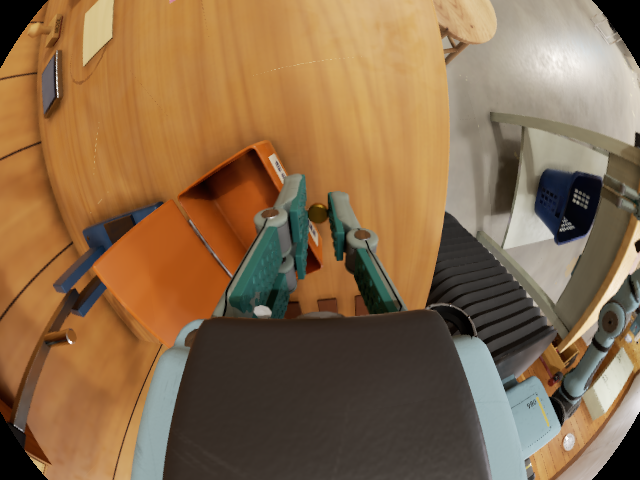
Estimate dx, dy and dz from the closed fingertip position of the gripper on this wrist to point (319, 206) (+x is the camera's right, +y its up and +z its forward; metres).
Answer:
(0.001, 0.008, 0.012)

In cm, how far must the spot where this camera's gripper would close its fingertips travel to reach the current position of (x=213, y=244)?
11.2

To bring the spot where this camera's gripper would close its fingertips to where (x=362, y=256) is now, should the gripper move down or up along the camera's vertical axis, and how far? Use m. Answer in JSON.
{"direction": "down", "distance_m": 0.020}

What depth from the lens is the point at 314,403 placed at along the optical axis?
0.051 feet

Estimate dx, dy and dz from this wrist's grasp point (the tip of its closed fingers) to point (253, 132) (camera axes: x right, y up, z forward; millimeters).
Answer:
(-60, 85, 46)

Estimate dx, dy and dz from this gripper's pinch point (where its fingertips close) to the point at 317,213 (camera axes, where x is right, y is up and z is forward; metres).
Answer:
(0.000, 0.004, 0.014)

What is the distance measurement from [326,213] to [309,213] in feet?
0.038

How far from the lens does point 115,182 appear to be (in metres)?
0.189

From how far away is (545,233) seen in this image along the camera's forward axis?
88.1 cm

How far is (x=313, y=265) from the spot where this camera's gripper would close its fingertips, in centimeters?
7.9

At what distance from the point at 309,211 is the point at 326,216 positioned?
0.012 m

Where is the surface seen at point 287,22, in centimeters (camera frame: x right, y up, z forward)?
(-2.9, 19.3, 12.4)

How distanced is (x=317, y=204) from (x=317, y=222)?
13mm

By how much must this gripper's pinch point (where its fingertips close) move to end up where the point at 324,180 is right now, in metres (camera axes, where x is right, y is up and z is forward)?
(0.006, 0.043, 0.072)

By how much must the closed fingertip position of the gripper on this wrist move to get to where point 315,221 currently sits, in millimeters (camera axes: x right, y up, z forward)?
(-2, -1, 18)

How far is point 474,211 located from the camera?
1.055 meters

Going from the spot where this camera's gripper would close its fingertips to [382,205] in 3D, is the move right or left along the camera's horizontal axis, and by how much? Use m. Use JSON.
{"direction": "right", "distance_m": 0.066}

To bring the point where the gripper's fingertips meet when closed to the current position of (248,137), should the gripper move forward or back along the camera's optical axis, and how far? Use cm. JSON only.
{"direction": "forward", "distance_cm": 4.8}

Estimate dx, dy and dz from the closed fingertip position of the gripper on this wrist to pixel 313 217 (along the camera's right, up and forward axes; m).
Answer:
(-0.003, 0.002, 0.016)

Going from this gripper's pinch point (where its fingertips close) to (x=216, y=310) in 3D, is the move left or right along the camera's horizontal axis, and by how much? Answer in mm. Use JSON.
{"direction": "left", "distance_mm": 29}
